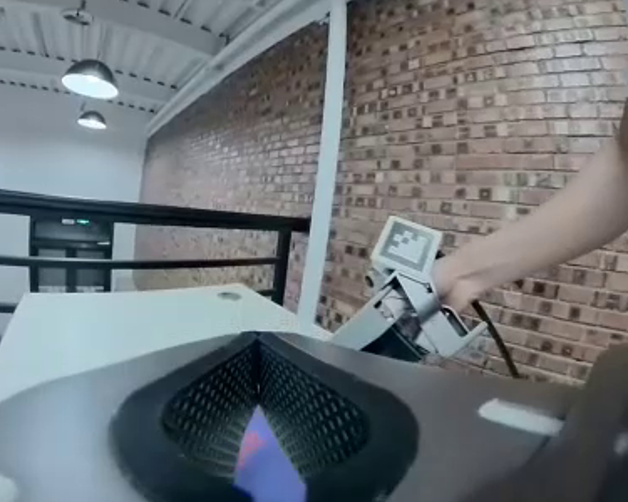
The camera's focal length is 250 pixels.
Between point (101, 300) and point (89, 47), which is at greater depth?
Answer:
point (89, 47)
